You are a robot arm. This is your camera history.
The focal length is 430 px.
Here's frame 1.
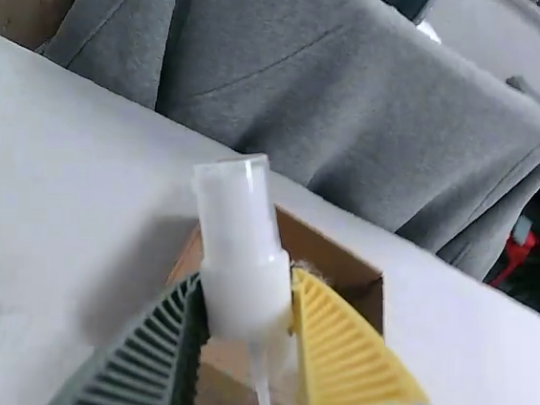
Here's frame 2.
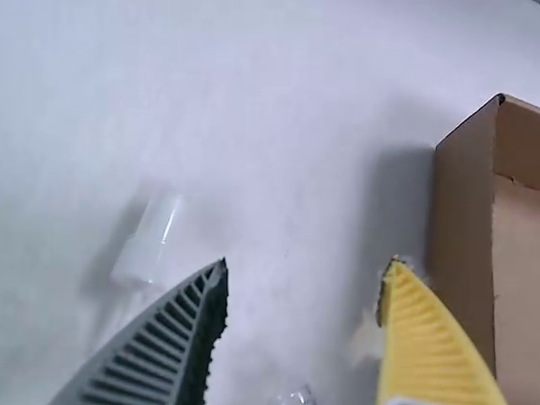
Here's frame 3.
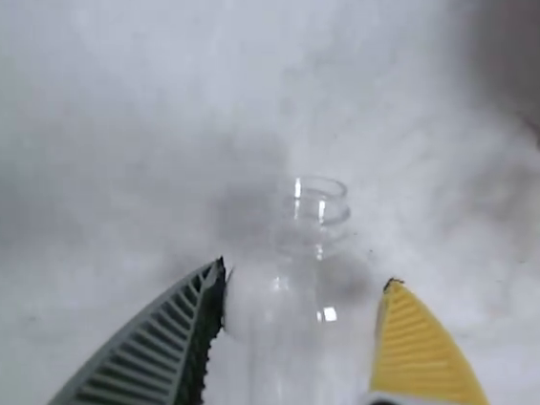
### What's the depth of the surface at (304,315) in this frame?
13.0 cm

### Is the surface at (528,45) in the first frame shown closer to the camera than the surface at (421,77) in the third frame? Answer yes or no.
no

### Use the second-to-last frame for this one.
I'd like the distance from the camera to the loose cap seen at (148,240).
18.4 cm

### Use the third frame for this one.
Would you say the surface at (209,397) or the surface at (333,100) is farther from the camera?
the surface at (209,397)

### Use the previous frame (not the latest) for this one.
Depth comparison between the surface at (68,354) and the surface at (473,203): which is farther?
the surface at (473,203)

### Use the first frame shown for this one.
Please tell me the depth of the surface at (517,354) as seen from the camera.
48.7 cm

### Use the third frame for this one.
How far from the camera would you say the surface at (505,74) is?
12.1 cm

